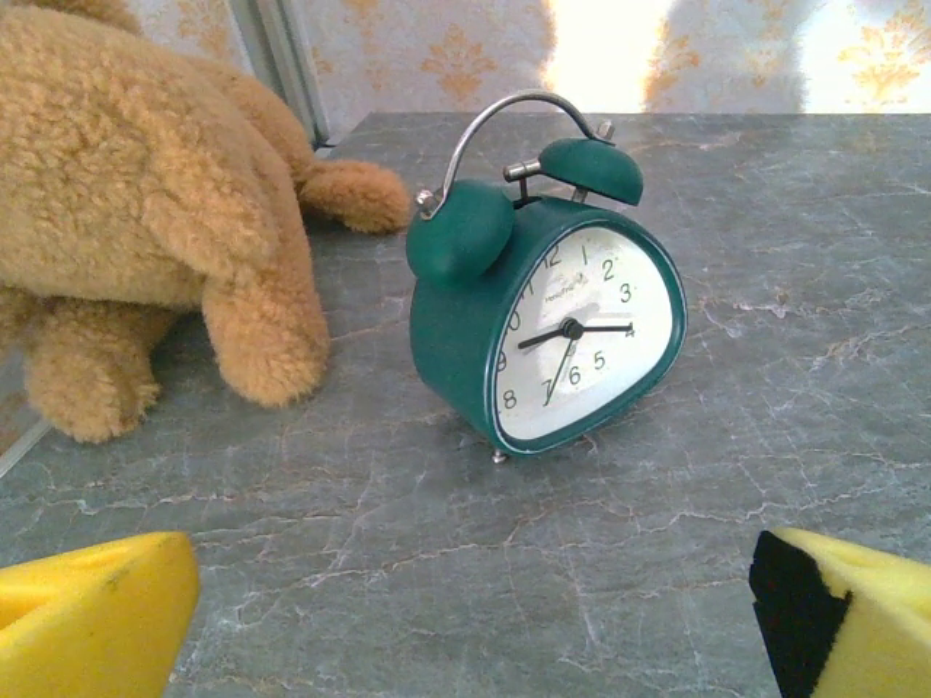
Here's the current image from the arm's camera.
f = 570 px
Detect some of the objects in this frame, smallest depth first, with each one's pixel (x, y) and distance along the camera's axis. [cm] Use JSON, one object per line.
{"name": "green alarm clock", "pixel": [541, 316], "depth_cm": 18.4}
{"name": "brown teddy bear", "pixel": [144, 183], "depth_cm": 18.5}

